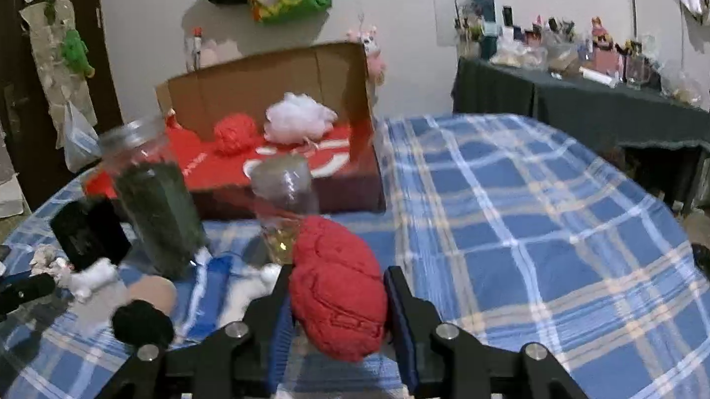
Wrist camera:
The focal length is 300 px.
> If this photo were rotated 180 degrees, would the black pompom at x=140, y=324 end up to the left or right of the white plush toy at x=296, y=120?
right
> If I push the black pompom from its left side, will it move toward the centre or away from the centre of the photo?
toward the centre
